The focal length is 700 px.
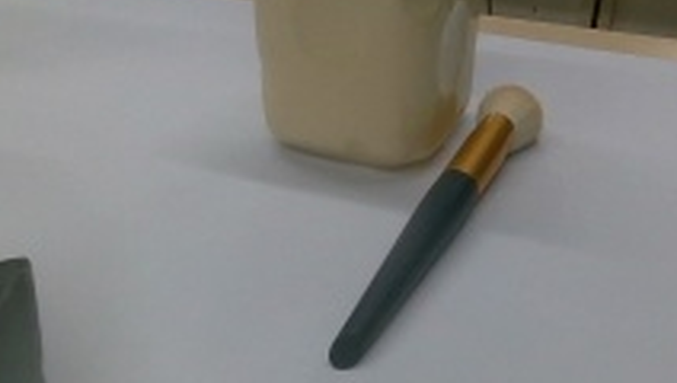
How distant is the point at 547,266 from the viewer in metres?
0.244

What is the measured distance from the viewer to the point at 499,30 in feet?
1.631

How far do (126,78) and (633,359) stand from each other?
30.9 centimetres

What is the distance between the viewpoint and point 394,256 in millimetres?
234

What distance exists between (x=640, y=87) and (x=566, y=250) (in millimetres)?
163

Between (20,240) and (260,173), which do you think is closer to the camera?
(20,240)

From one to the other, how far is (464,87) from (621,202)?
88 mm

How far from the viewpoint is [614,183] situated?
0.958ft

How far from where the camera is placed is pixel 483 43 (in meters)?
0.437

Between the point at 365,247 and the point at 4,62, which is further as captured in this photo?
the point at 4,62

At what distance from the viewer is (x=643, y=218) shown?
0.269m

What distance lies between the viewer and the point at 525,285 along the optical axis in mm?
236

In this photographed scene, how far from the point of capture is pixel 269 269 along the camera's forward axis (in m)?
0.245

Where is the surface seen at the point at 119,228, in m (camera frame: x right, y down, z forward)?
(-0.086, 0.015, 0.269)

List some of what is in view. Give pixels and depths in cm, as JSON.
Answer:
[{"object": "cream cup", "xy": [368, 4], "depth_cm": 26.1}]

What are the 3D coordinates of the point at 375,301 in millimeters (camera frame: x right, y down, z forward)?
(11, 35, 218)

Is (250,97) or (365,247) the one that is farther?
(250,97)

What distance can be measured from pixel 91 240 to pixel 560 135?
214 millimetres
